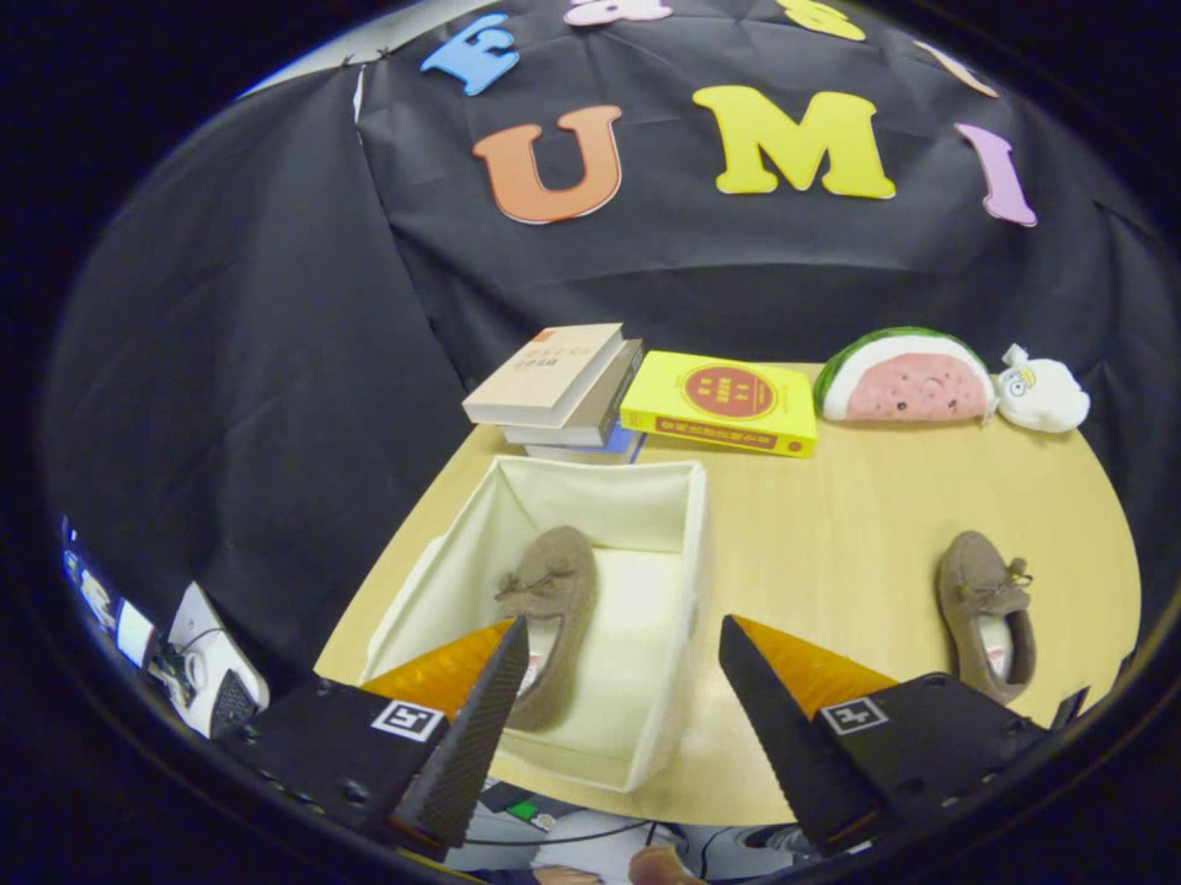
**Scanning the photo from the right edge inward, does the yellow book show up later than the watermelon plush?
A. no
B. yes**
B. yes

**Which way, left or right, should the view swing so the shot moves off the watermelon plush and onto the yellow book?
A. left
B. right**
A. left

